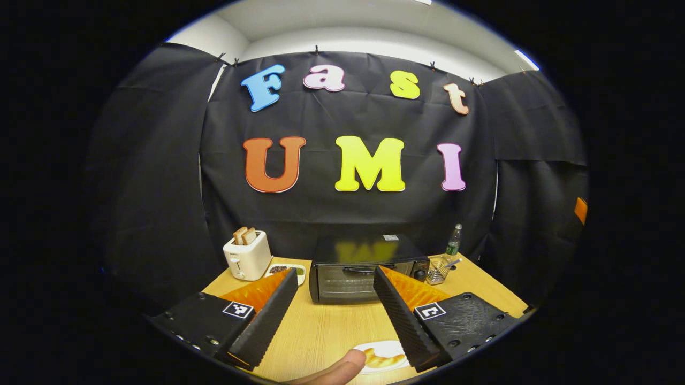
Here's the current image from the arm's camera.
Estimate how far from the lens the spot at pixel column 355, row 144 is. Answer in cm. 73.8 cm
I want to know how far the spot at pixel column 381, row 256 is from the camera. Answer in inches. 16.4 in
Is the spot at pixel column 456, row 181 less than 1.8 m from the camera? yes
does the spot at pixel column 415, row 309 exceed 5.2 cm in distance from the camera yes
